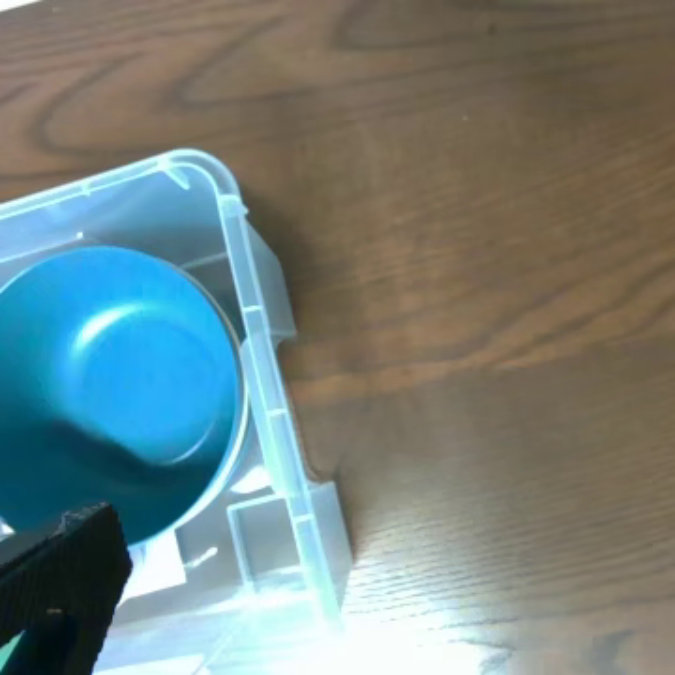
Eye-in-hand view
depth at the container near (231, 602) (metres):
0.41
the blue bowl near (102, 387) from gripper fingertips (metres):
0.36
the container near (231, 602) lateral offset from jaws (metres; count right as positive):
-0.12
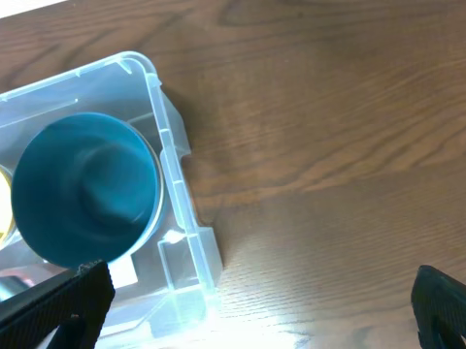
depth at the container near (166, 301) (metres):
0.41
the blue bowl near (88, 177) from gripper fingertips (metres):
0.37
the container near (166, 301) lateral offset from jaws (metres; positive means right):
-0.12
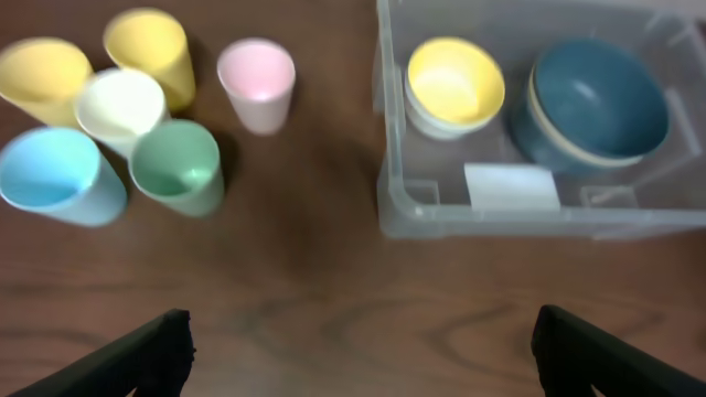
depth at the light blue cup near (60, 181) (metres):
0.35
the green cup near (174, 158) from gripper fingertips (metres):
0.34
the yellow cup near (45, 65) lateral offset from jaws (metres; positive means right):
-0.31
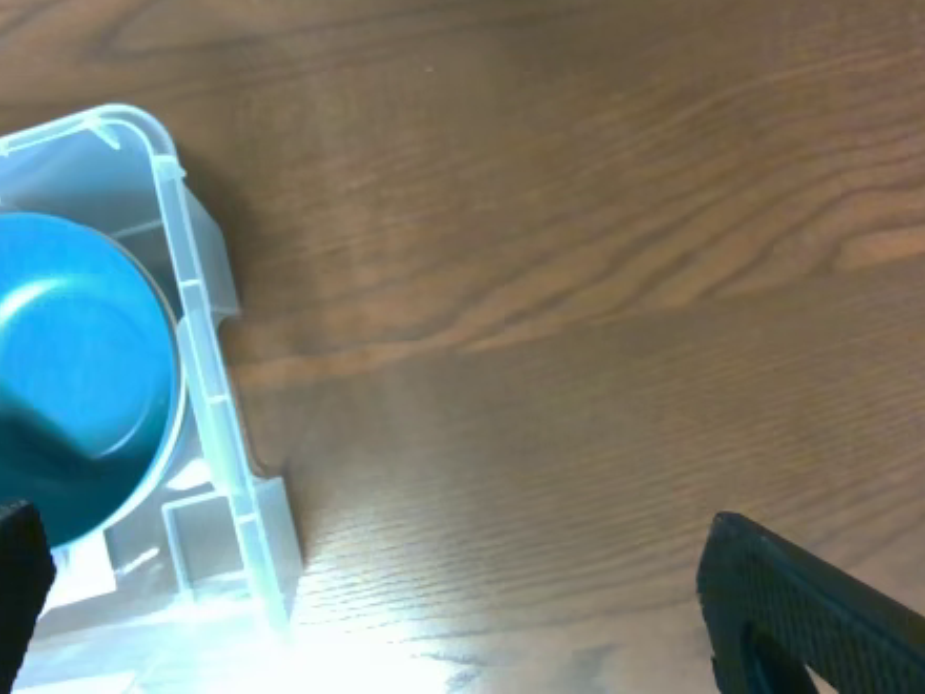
depth at the blue bowl near (22, 388) (metres):
0.40
the container near (171, 598) from gripper fingertips (metres):
0.37
the blue bowl near (22, 388) lateral offset from jaws (metres; positive means right):
-0.20
